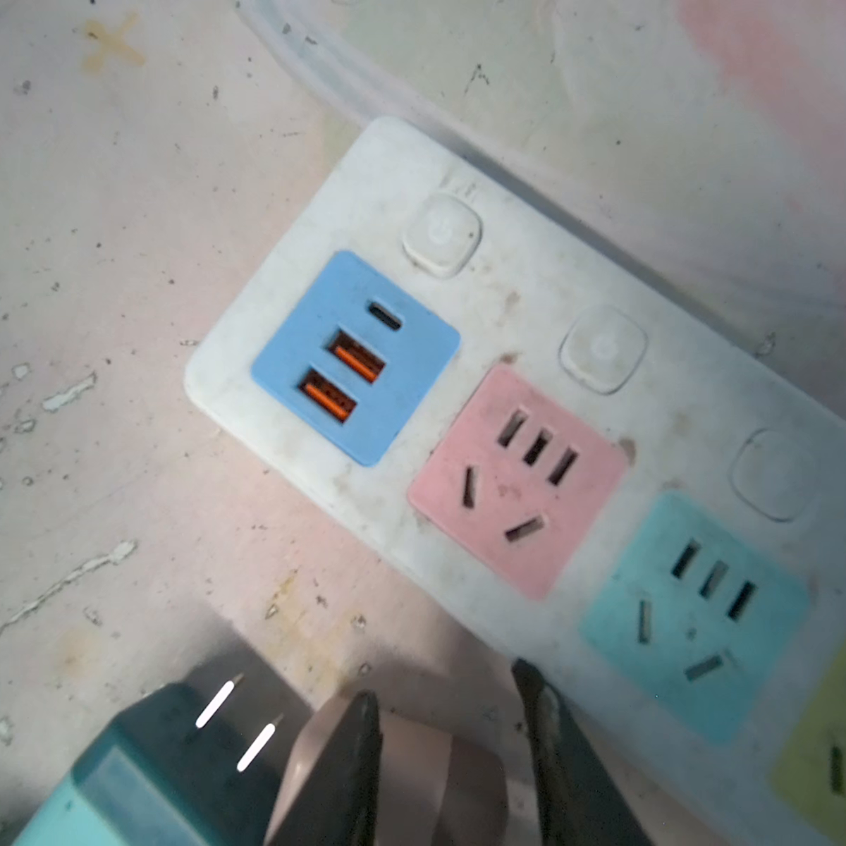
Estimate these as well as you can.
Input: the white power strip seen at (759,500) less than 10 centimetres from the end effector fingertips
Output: Yes
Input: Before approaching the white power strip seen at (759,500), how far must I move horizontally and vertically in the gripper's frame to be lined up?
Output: 6.4 centimetres to the right, then 3.3 centimetres up
